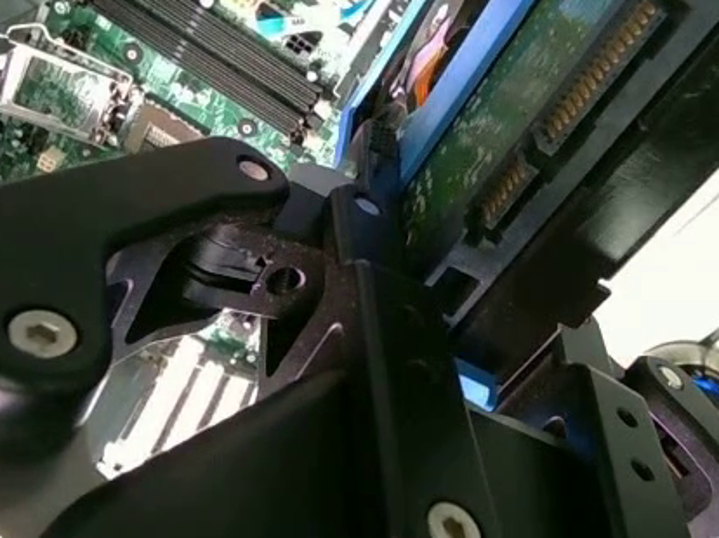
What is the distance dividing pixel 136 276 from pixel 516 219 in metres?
0.06

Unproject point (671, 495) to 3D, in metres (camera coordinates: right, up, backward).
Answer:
(0.040, -0.029, -0.086)

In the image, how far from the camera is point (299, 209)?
4.58 inches

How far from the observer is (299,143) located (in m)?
0.39

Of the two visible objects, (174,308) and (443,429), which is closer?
(443,429)

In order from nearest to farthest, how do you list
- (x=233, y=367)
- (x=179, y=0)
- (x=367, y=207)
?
(x=367, y=207), (x=179, y=0), (x=233, y=367)

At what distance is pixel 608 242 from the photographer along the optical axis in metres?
0.11

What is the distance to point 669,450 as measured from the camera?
113 millimetres

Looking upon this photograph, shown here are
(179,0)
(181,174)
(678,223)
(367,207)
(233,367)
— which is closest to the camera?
(181,174)

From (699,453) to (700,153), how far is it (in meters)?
0.05

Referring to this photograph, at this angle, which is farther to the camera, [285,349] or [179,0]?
[179,0]

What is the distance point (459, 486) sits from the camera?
0.232ft

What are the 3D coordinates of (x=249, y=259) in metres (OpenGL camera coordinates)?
(-0.017, 0.002, -0.109)

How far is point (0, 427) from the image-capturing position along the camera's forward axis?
0.07m

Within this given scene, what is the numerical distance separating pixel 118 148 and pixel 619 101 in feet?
1.23

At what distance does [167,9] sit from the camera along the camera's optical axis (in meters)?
0.36

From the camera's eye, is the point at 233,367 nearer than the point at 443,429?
No

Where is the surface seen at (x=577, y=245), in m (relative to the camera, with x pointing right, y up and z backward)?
(0.035, 0.004, -0.110)

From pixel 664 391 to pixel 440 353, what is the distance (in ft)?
0.17

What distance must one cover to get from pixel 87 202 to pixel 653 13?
0.08 metres

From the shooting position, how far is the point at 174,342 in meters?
0.48

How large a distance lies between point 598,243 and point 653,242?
34.1 centimetres

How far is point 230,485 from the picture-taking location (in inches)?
2.62
